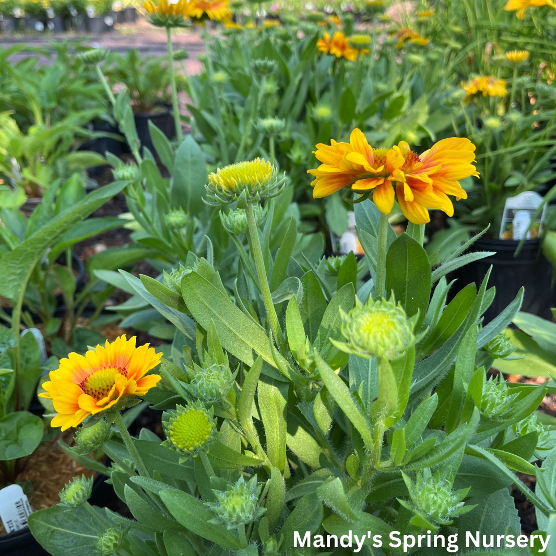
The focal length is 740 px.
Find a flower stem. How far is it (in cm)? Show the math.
Position in the image: (263, 277)
Opposite edges: (247, 203), (281, 351)
Apparent span = sqrt((281 - 247)^2 + (351 - 203)^2) = 152 px
True span: about 8.3 cm
Depth = focal length * true span / apparent span = 740 * 8.3 / 152 = 40.4 cm
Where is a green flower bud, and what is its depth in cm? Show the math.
Position in the image: (377, 331)
Opposite edges: (341, 328), (412, 332)
Apparent span = sqrt((412 - 341)^2 + (332 - 328)^2) = 71 px
True span: about 3.4 cm
Depth = focal length * true span / apparent span = 740 * 3.4 / 71 = 35.4 cm
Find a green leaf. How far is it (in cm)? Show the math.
Position in the image: (409, 276)
Opposite edges: (401, 234), (419, 328)
Apparent span = sqrt((419 - 401)^2 + (328 - 234)^2) = 96 px
True span: about 5.7 cm
Depth = focal length * true span / apparent span = 740 * 5.7 / 96 = 43.9 cm
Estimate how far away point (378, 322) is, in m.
0.350
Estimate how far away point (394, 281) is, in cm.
44.5
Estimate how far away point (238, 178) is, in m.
0.394
